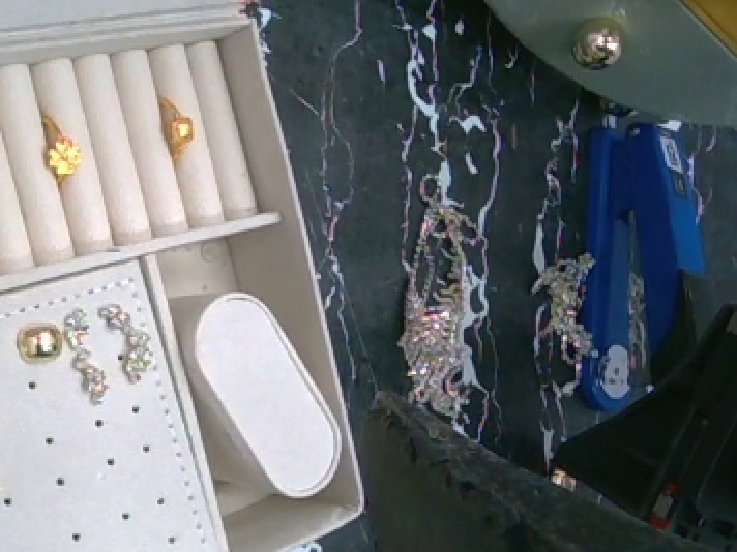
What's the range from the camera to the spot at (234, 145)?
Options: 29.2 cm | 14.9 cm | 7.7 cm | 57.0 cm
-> 29.2 cm
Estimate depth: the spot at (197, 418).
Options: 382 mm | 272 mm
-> 272 mm
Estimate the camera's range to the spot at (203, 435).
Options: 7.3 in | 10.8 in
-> 10.8 in
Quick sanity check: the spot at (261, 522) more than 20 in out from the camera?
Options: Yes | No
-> No
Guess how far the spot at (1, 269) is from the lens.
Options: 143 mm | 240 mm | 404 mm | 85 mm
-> 240 mm
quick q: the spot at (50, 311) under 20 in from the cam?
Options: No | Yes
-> Yes
